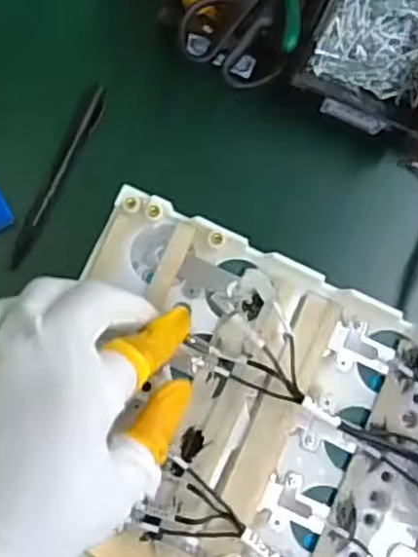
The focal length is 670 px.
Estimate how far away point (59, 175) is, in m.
0.488
